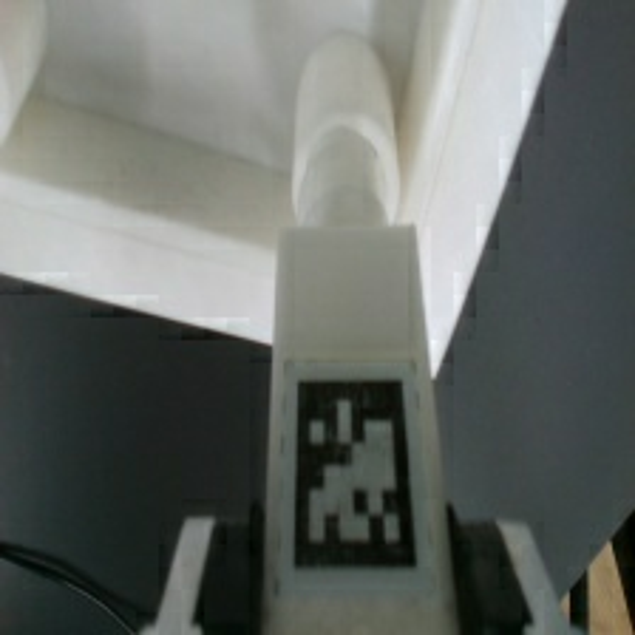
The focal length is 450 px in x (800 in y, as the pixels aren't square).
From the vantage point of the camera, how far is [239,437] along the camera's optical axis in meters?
0.245

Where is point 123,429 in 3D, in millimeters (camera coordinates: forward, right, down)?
(245, -108, 36)

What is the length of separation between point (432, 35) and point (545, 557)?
0.775 ft

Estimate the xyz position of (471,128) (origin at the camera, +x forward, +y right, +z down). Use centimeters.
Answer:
(12.8, 4.3, -2.9)

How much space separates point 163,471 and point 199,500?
0.082ft

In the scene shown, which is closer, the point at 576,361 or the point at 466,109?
the point at 466,109

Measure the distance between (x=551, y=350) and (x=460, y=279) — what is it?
8.3cm

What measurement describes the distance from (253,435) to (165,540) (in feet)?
0.313

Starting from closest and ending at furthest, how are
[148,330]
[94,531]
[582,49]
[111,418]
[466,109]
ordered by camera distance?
[466,109] < [582,49] < [148,330] < [111,418] < [94,531]

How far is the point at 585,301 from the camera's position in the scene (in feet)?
0.640

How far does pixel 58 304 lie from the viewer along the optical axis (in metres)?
0.205

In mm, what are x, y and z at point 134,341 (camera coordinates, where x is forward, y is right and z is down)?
(215, -90, 8)

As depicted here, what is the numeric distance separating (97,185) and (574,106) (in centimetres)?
16.2

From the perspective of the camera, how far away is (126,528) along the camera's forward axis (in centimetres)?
29.0

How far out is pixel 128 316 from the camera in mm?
207

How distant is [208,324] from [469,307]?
0.112 meters

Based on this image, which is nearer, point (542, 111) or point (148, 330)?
point (542, 111)

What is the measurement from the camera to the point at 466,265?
0.150 meters

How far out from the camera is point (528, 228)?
0.180m

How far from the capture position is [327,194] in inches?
3.87

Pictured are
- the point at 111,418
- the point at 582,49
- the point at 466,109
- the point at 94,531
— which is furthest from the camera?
the point at 94,531

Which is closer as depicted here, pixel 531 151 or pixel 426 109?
pixel 426 109

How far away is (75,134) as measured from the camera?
0.153 meters
